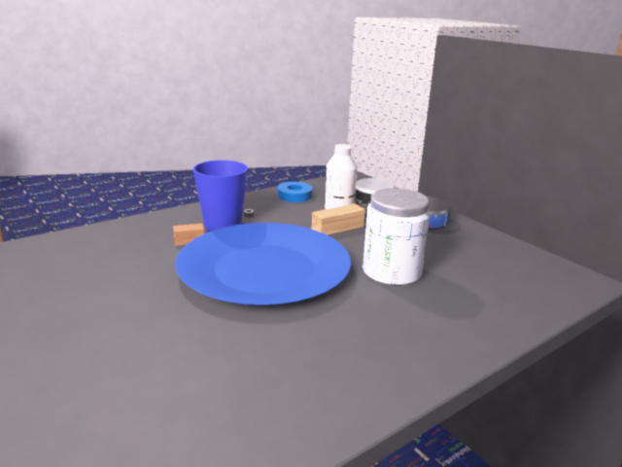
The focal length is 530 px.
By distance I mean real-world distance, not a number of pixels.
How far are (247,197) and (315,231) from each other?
0.243 metres

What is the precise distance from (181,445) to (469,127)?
1012mm

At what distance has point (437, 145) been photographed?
134.0cm

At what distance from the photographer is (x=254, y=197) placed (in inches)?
41.94

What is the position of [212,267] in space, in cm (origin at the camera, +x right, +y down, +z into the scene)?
(-14.7, 5.0, 78.9)

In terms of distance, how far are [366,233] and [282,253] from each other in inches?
5.88

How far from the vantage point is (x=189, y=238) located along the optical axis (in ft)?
2.831

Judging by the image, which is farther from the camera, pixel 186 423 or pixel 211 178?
pixel 211 178

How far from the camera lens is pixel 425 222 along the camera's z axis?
28.82 inches

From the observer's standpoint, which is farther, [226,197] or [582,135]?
[582,135]

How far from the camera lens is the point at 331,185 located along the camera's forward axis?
98.8 cm

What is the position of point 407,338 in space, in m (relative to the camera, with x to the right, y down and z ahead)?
(0.120, 0.130, 0.649)

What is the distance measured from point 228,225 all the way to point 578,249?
0.729 m

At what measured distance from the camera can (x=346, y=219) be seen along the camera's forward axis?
3.029 feet

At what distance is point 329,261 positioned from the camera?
80.3 cm

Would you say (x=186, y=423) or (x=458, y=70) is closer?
(x=186, y=423)

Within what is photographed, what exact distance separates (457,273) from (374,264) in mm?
141

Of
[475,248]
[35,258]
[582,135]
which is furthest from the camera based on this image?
[582,135]

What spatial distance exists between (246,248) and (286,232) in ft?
0.252

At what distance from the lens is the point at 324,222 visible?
89.9 cm

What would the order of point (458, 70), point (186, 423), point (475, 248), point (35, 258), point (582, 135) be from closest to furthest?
point (186, 423)
point (35, 258)
point (475, 248)
point (582, 135)
point (458, 70)

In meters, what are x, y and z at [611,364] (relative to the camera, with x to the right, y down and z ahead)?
(0.632, 0.275, 1.087)

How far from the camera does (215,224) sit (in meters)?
0.903
